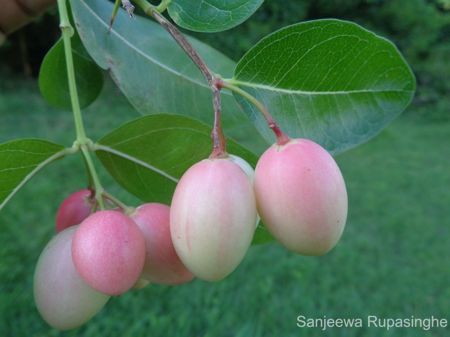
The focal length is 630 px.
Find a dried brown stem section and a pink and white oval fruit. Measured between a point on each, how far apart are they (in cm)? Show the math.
Dried brown stem section: at (209, 79), depth ≈ 10.6 cm
Pink and white oval fruit: at (212, 218), depth ≈ 9.9 cm
Offset across the image ≈ 2.3 cm
Depth offset = 10.6 − 9.9 = 0.7 cm
Total distance = √(offset across the image² + depth offset²) = √(2.3² + 0.7²) = 2.4 cm
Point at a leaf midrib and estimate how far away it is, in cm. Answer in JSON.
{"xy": [312, 93], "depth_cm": 11.9}
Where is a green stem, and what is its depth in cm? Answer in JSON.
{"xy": [260, 107], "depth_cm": 10.6}
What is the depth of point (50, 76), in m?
0.16
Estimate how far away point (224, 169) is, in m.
0.10
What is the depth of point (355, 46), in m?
0.12
